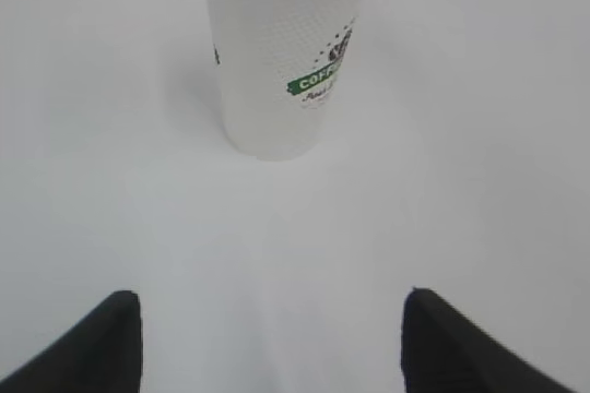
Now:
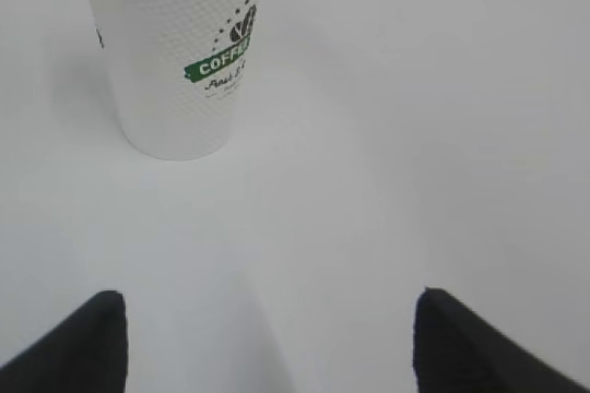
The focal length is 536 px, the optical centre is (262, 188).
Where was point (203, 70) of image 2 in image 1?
[303, 85]
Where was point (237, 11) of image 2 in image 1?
[337, 36]
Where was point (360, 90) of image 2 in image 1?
[439, 98]
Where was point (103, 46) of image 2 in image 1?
[218, 63]
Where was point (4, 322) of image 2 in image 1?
[136, 291]
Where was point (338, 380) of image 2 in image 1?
hidden
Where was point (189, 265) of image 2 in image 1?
[283, 253]
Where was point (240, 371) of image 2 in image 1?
[328, 346]
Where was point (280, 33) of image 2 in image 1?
[364, 42]
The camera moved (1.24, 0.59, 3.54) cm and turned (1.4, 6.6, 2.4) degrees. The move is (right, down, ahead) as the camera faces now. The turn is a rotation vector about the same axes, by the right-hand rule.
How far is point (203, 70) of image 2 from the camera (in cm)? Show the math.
Match in image 1: (303, 85)
Lens distortion: small
Corrected for the turn = (303, 85) rotated by (-1.4, -6.6, -2.4) degrees = (237, 98)
Disparity in x = 237 - 203 = 34 px
Pixels from centre = 237 - 262 = -25 px
Depth = (focal length · move right - pixels from centre · move ahead) / disparity = (536 · 1.24 - (-25) · 3.54) / 34 = (664.64 - (-88.5)) / 34 = 753.14 / 34 = 22.2 cm
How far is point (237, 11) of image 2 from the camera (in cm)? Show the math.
Match in image 1: (337, 36)
Lens distortion: small
Corrected for the turn = (337, 36) rotated by (-1.4, -6.6, -2.4) degrees = (268, 50)
Disparity in y = 50 - 11 = 39 px
Pixels from centre = 50 - 188 = -138 px
Depth = (focal length · move down - pixels from centre · move ahead) / disparity = (536 · 0.59 - (-138) · 3.54) / 39 = (316.24 - (-488.52)) / 39 = 804.76 / 39 = 20.6 cm
